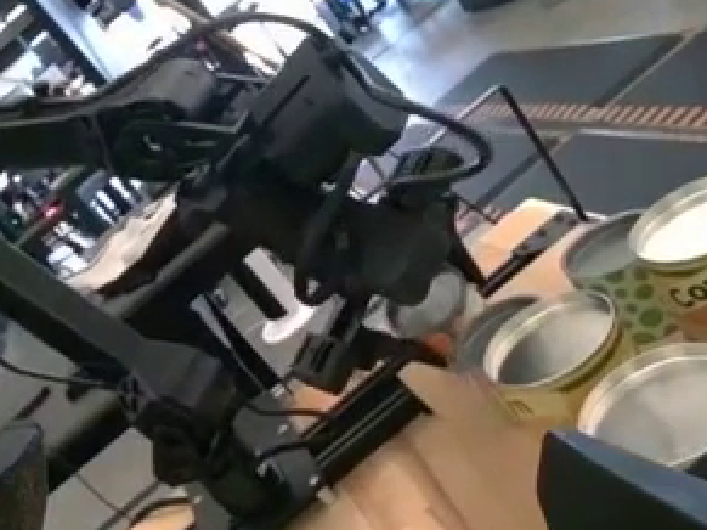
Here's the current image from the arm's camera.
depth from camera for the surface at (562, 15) Approx. 163.8 in
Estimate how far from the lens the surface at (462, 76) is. Approx. 169.8 in
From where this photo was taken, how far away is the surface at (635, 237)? Approx. 17.1 in
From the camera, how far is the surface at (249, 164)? Approx. 18.5 in
